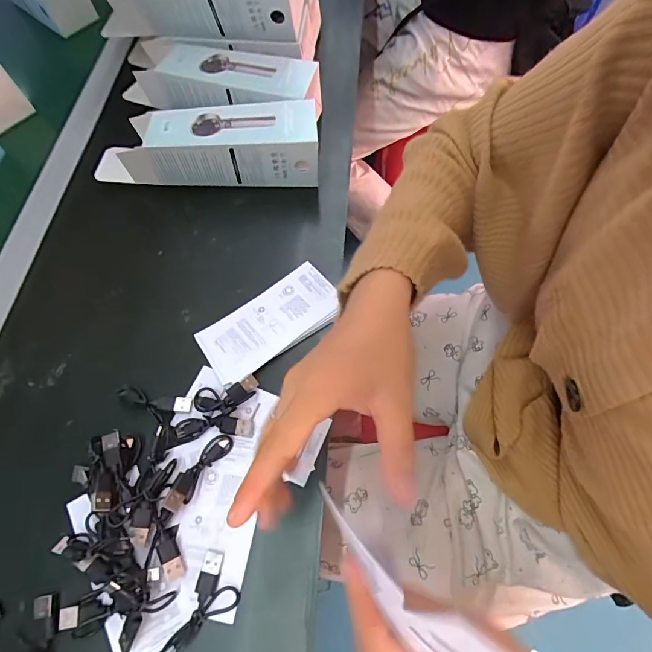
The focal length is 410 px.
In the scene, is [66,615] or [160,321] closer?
[66,615]

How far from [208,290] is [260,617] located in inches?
10.24

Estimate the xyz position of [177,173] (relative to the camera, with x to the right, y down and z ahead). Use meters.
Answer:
(-0.148, -0.153, 0.409)

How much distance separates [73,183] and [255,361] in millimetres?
276

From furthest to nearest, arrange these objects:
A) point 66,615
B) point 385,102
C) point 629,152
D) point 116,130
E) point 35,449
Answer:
point 385,102, point 116,130, point 35,449, point 66,615, point 629,152

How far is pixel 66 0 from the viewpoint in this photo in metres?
0.531

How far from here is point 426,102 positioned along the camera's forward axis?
0.819 metres

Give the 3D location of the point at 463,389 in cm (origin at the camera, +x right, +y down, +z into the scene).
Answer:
(15.2, 6.9, 45.0)

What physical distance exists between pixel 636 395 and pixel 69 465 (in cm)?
39.7

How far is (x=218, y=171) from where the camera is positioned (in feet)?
1.332

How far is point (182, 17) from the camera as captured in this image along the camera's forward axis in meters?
0.421

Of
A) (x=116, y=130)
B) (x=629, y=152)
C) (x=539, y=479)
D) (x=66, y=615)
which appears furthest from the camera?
(x=116, y=130)

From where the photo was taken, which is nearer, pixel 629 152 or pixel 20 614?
pixel 629 152

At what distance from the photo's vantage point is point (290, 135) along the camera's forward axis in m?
0.379

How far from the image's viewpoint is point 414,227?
0.940ft

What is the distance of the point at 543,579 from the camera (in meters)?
0.394

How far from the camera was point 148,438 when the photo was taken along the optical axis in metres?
0.333

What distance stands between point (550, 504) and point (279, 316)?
0.296 metres

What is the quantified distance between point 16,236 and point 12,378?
136 millimetres

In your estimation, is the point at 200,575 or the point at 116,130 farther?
the point at 116,130

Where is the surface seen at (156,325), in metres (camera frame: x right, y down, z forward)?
(-0.152, 0.000, 0.367)

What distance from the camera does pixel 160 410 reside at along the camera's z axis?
0.326 meters

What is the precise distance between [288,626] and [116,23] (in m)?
0.588
